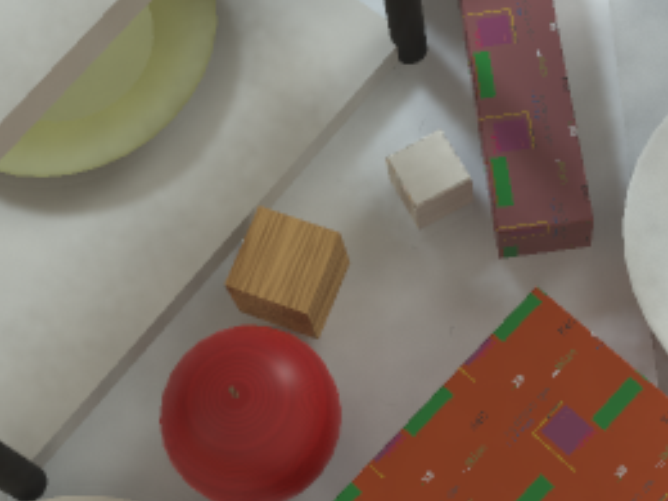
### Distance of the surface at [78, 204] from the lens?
731 millimetres.

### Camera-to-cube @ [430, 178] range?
698 millimetres.

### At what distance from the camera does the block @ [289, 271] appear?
678 millimetres.

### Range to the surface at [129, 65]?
750 millimetres.

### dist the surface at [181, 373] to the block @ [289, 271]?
73 millimetres.

